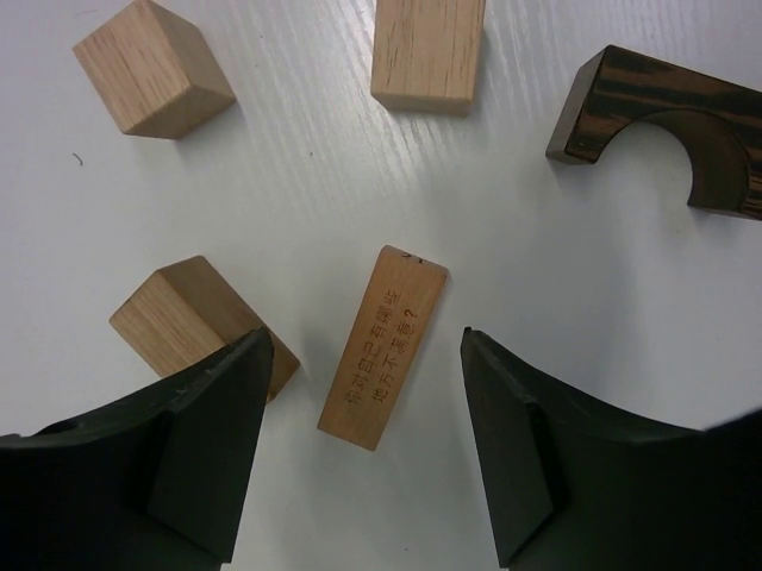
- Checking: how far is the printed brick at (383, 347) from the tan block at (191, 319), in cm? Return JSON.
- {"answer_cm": 7}
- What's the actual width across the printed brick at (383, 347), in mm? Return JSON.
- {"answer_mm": 25}
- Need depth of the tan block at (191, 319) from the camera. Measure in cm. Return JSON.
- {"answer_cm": 16}
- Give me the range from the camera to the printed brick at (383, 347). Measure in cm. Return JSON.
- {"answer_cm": 17}
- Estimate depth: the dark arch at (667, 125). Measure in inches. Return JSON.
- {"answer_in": 6}
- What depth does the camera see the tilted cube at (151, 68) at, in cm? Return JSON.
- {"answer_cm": 14}
